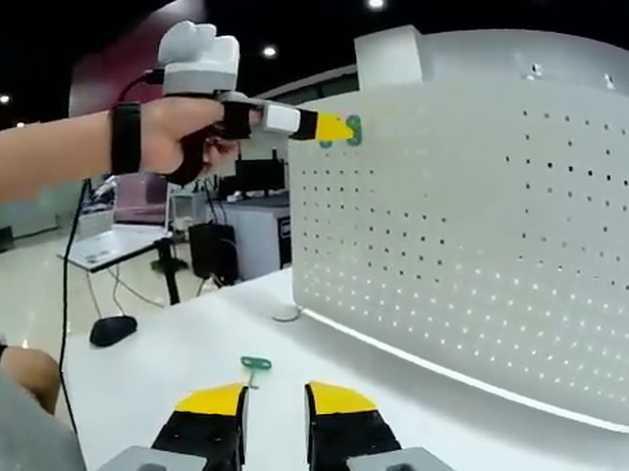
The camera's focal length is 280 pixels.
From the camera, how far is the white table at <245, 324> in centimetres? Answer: 46.3 centimeters.
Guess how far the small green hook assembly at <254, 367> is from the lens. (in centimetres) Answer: 34.4 centimeters.
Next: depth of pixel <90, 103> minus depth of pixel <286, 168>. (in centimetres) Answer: -295.1 centimeters.
